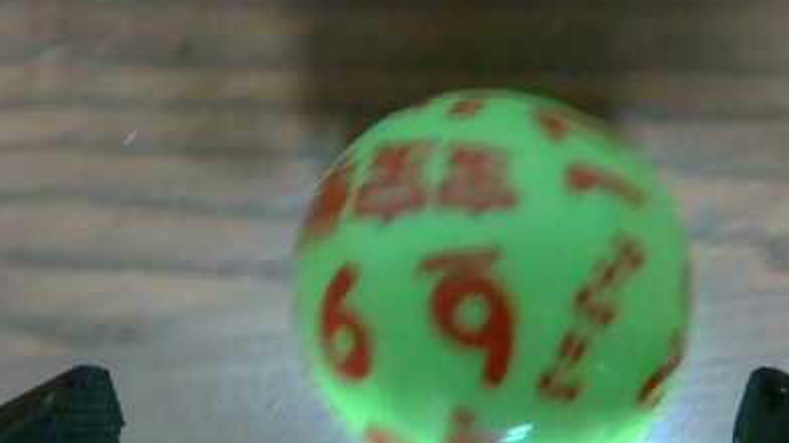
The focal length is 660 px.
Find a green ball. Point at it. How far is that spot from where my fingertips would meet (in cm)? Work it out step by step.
Where the fingertips would meet: pixel (408, 404), depth ≈ 9.5 cm
Green ball: pixel (494, 258), depth ≈ 8.6 cm
Ahead = object depth − fingertip depth = 8.6 − 9.5 = -0.9 cm
Right of the fingertips ≈ 1.1 cm
Down from the fingertips ≈ -2.2 cm
Straight-line distance = √(ahead² + right² + down²) = √((-0.9)² + 1.1² + (-2.2)²) = 2.6 cm
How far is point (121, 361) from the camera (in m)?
0.16
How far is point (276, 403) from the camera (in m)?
0.16
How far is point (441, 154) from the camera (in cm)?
9.3
